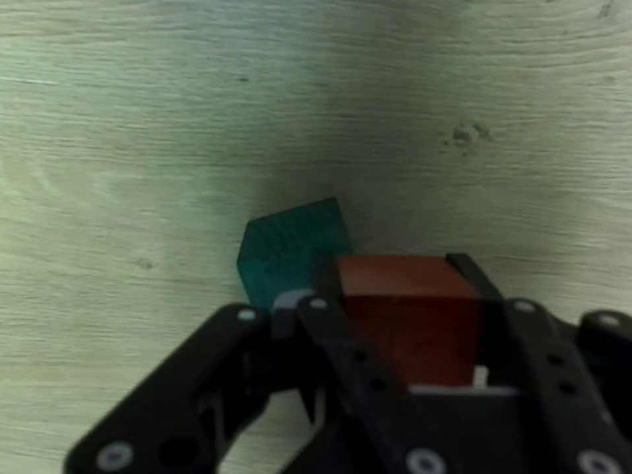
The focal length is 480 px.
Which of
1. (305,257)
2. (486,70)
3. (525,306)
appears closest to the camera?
(525,306)

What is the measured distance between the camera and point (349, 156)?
0.25 metres

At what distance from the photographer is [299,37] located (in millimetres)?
228

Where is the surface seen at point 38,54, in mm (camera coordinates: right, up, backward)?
(-134, 88, -228)

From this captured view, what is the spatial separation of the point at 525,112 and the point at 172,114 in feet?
0.58

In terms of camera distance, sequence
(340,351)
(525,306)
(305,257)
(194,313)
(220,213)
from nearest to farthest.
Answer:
(340,351) < (525,306) < (305,257) < (220,213) < (194,313)

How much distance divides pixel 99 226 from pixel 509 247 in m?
0.23

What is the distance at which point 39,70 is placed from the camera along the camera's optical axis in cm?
23.0

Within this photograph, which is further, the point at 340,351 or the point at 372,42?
the point at 372,42

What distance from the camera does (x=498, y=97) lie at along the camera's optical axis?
24.2 cm

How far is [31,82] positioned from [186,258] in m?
0.12

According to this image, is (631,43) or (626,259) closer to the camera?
(631,43)

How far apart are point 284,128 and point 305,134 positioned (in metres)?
0.01

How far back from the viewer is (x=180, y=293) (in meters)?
0.28

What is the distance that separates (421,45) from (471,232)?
0.340 feet

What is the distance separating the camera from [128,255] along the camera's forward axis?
0.893 ft

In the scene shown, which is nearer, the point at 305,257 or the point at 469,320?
the point at 469,320

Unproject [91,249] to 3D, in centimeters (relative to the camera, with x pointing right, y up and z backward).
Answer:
(-12.8, -0.7, -27.0)

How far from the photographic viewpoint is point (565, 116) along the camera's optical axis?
246mm

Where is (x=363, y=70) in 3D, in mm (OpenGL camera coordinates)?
(23, 81, -235)

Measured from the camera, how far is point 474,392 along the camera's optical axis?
0.10 metres

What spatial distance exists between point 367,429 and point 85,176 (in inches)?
9.01

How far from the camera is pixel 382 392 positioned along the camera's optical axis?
3.44 inches
